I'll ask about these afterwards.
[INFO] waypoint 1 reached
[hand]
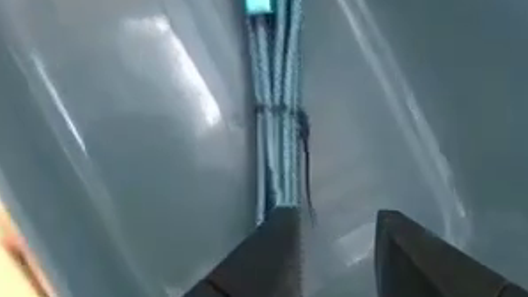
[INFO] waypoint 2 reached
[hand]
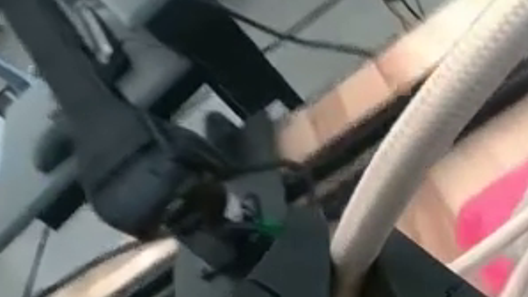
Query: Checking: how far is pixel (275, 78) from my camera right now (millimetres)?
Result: It's about 829 mm away.
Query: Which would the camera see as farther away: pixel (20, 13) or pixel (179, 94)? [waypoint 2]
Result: Pixel (179, 94) is further away.
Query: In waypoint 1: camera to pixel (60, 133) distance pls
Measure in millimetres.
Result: It's about 189 mm away.
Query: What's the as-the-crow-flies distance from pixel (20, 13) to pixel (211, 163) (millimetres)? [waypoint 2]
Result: That's roughly 192 mm.
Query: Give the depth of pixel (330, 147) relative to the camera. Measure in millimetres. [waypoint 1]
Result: The camera is 207 mm from pixel (330, 147).
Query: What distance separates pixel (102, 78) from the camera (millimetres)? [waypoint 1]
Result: Pixel (102, 78) sits about 192 mm away.
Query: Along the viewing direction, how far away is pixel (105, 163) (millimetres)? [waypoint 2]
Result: It's 423 mm away.
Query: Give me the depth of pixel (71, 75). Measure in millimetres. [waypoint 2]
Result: I'd say 440 mm.
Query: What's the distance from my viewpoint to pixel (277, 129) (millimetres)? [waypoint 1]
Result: Roughly 196 mm.
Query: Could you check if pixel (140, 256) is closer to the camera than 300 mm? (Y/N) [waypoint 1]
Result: Y
